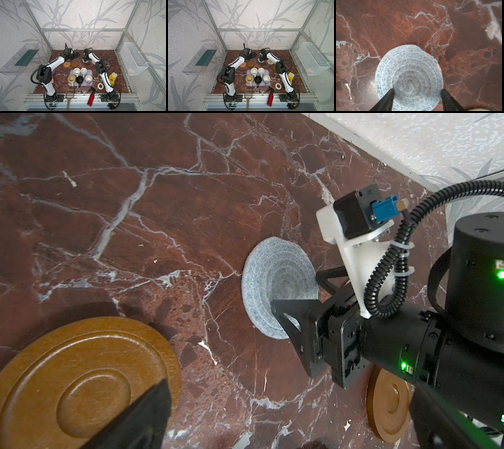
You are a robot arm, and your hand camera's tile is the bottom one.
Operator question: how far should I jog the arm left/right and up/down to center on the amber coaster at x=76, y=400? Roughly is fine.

Left by 14 cm, then down by 7 cm

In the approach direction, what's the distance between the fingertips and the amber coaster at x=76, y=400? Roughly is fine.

5 cm

